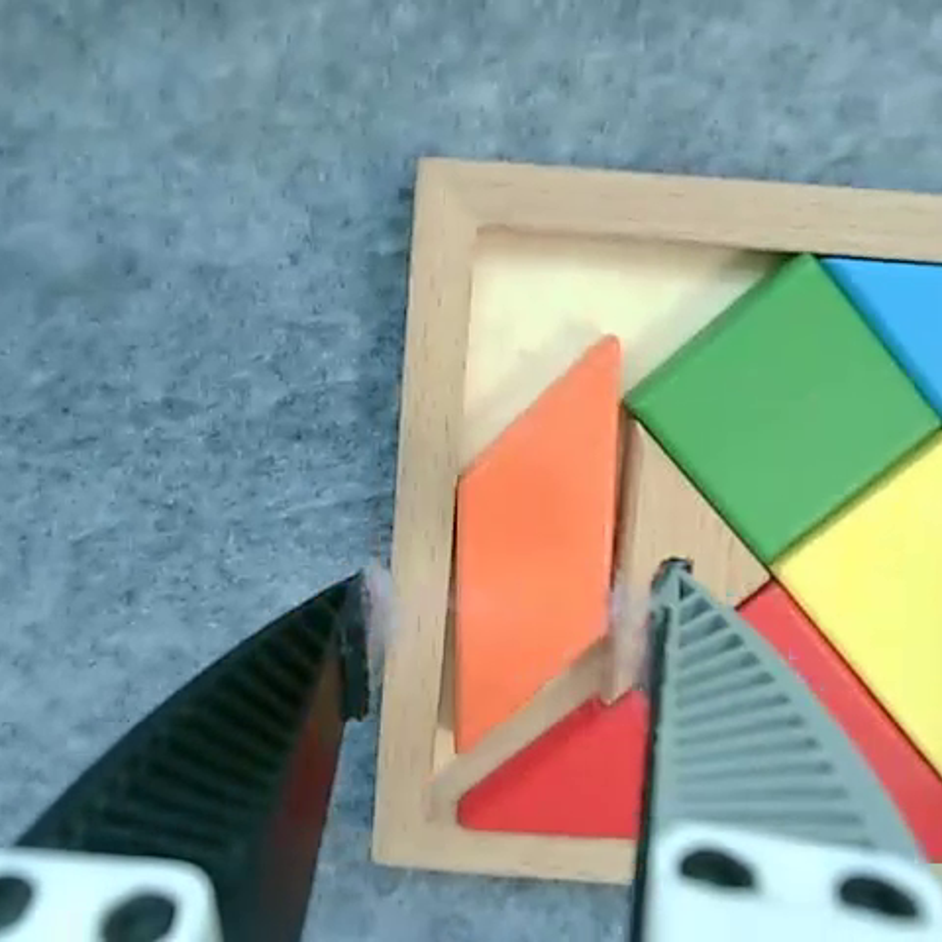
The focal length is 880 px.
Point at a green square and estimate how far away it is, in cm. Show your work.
Pixel: (774, 401)
Edges: (693, 480), (876, 335)
Size in the image = √((876 − 693)² + (480 − 335)²) = 233 px
True size ≈ 3.5 cm
Distance from the camera = focal length × true size / size in the image = 880 × 3.5 / 233 = 13.2 cm
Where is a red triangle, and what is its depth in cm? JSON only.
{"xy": [579, 776], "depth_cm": 15.2}
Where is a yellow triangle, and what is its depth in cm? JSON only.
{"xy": [921, 589], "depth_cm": 14.5}
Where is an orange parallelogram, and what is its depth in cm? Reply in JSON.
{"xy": [534, 540], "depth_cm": 14.4}
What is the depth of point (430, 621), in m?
0.150
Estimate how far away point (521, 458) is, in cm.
14.2
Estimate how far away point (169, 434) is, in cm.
15.1
